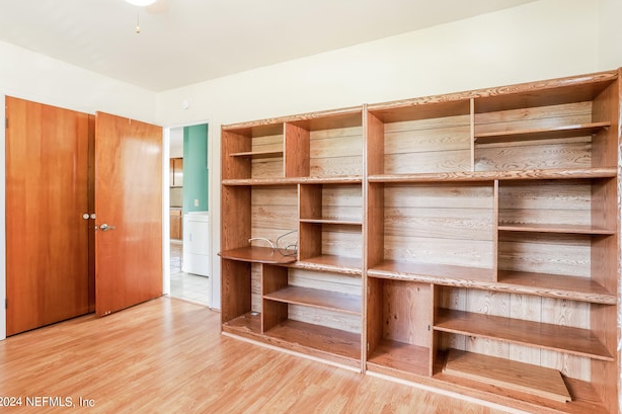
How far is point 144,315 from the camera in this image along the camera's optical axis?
3.28 meters

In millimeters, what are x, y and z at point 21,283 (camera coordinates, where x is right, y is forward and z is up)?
(-2612, 2767, -695)

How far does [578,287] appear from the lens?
5.61 feet

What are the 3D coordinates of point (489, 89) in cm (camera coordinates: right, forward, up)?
(106, 181, 69)

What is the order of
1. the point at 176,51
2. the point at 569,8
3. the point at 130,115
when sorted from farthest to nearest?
the point at 130,115, the point at 176,51, the point at 569,8

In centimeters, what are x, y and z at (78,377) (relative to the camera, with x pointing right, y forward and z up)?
(-161, 213, -118)

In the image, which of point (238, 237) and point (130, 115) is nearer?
point (238, 237)

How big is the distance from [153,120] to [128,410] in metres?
3.24

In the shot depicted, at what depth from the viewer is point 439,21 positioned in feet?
7.46

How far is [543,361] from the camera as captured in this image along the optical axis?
6.67 feet

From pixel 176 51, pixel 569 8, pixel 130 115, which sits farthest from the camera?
pixel 130 115

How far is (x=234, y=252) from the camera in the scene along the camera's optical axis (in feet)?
9.24

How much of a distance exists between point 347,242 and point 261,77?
1.88m

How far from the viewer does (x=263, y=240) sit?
3079 mm

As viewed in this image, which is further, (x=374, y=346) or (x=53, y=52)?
(x=53, y=52)

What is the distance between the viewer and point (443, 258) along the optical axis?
89.6 inches

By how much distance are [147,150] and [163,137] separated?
0.32m

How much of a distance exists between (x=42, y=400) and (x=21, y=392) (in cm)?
20

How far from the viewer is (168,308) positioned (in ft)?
11.5

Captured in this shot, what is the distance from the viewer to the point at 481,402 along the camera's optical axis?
187cm

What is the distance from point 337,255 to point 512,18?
213cm

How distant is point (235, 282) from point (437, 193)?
1.98m
